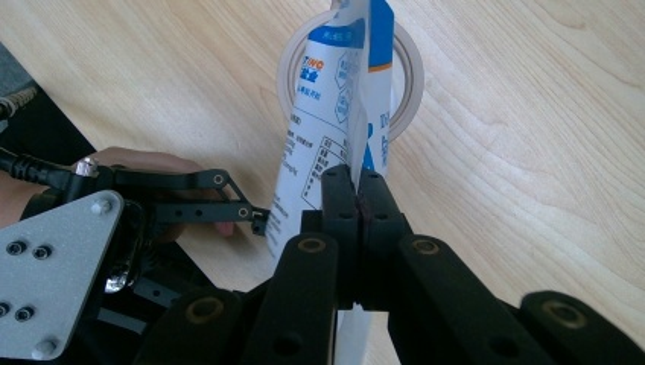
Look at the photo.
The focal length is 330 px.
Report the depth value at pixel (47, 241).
0.114 m
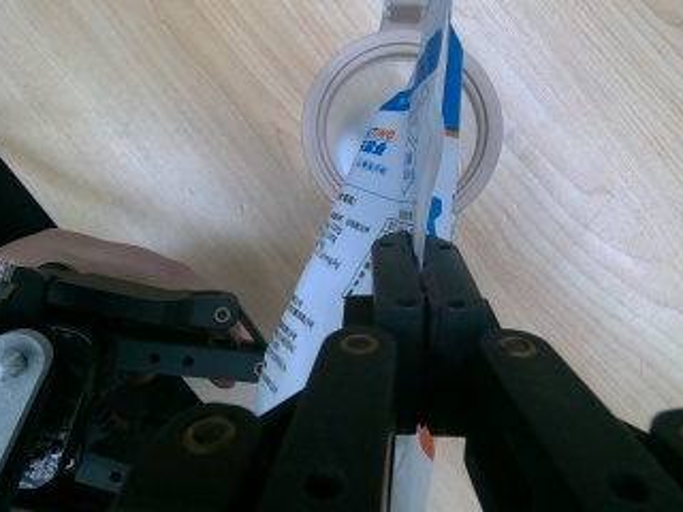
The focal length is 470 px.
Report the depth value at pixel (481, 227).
0.269 m
